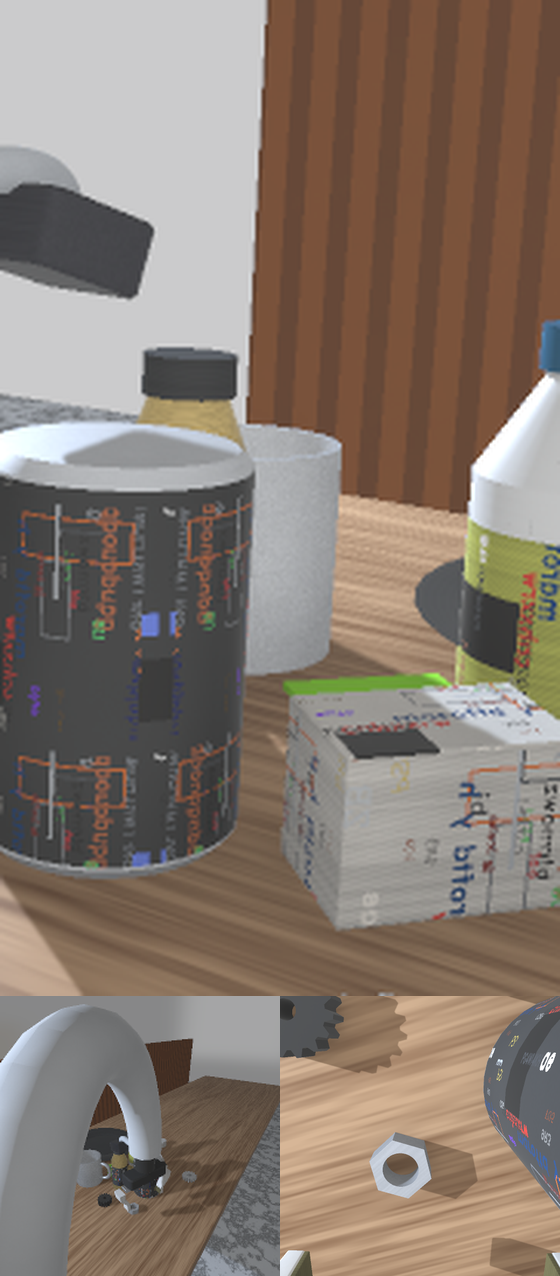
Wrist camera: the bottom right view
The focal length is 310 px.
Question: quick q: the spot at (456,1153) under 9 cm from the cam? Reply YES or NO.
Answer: NO.

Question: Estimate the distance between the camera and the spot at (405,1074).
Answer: It's 14.4 cm away.

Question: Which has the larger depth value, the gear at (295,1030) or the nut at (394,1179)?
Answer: The nut is farther.

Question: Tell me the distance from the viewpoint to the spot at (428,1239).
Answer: That's 16.9 cm.

